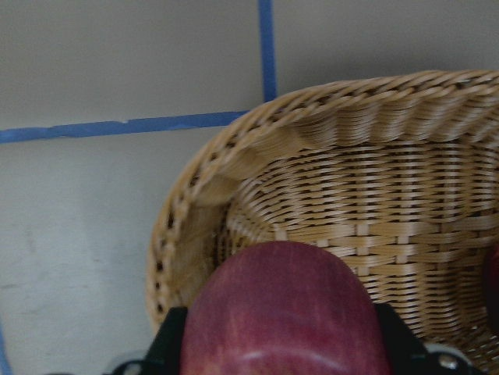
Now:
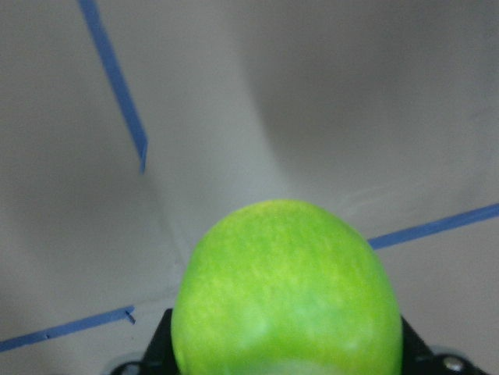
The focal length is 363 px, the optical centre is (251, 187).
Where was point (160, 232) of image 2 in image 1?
out of view
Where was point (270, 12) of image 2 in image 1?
out of view
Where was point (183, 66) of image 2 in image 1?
out of view
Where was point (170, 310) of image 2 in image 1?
on the gripper
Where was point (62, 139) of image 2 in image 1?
out of view
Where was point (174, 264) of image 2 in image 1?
out of view
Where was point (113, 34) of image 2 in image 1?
out of view
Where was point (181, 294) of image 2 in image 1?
moved
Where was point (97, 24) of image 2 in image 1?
out of view
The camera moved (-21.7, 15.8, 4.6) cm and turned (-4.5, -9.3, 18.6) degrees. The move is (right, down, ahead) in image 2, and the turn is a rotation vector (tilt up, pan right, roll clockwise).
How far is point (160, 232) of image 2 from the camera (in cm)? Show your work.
In image 1: out of view, so can't triangulate
Depth by eye ≈ 31.3 cm
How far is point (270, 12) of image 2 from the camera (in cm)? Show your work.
In image 1: out of view, so can't triangulate
Depth by eye ≈ 25.8 cm
